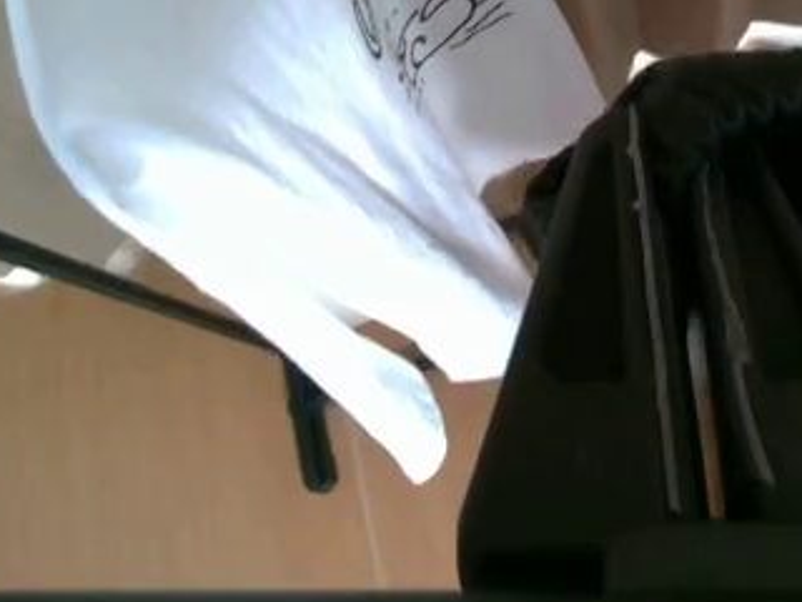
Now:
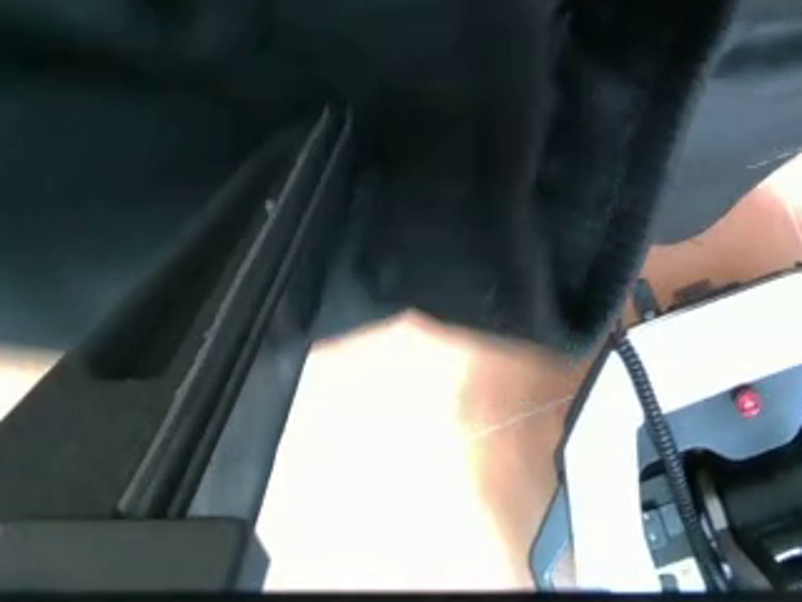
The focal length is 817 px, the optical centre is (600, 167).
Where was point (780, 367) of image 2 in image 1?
out of view
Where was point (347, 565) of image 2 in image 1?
out of view
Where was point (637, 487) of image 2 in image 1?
out of view
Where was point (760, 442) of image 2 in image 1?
out of view
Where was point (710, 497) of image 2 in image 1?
out of view
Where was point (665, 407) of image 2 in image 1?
out of view
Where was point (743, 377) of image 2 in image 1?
out of view
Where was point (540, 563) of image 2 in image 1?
out of view
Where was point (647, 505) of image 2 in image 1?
out of view
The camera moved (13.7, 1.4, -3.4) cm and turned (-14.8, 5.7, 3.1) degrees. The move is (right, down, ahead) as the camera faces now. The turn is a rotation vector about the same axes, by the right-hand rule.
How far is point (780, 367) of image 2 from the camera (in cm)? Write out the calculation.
Match in image 1: out of view, so can't triangulate
Depth by eye ≈ 95.9 cm
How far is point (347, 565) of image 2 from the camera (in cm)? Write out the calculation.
Match in image 1: out of view, so can't triangulate
Depth by eye ≈ 116.4 cm
